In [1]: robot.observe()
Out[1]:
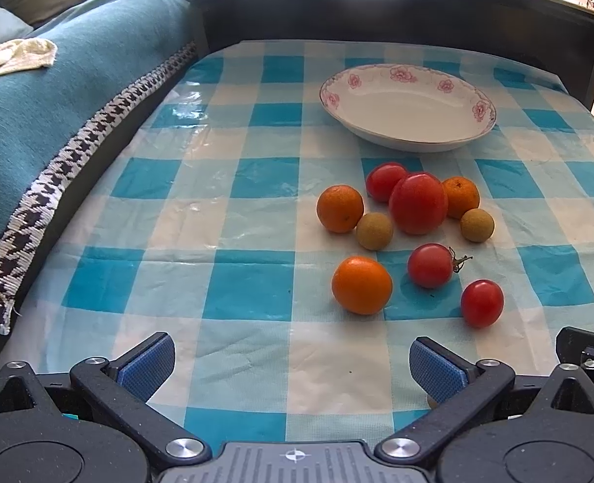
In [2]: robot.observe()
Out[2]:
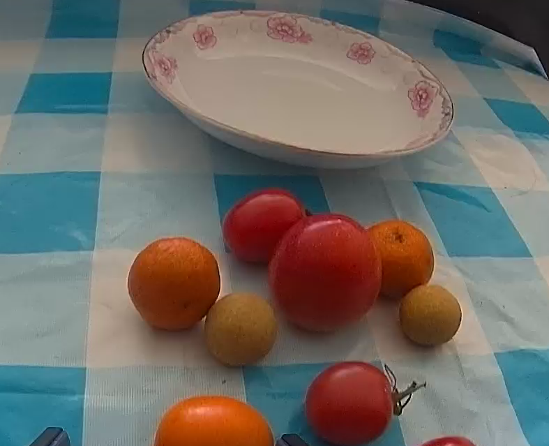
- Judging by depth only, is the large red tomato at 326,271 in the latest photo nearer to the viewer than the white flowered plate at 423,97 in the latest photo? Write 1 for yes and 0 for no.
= 1
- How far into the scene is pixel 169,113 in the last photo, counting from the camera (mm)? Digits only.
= 299
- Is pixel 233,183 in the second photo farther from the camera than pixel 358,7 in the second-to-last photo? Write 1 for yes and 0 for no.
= 0
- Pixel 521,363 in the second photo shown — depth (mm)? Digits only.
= 205
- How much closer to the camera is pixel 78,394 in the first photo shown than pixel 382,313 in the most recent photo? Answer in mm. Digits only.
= 133
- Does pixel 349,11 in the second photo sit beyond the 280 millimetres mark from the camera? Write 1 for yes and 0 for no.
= 1
